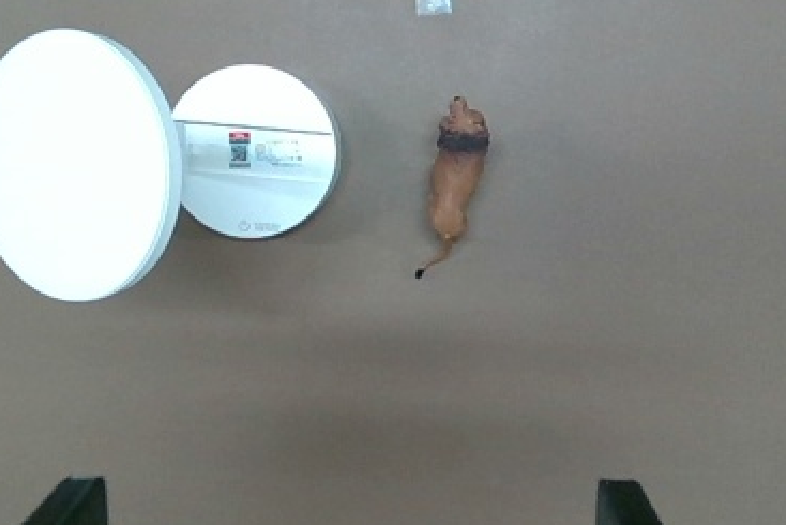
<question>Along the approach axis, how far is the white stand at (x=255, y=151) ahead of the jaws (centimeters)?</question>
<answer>about 40.8 centimeters</answer>
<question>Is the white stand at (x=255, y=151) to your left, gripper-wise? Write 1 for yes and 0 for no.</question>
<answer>1</answer>
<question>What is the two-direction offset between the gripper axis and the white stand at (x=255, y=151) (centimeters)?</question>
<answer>9.3 centimeters left; 5.0 centimeters up</answer>
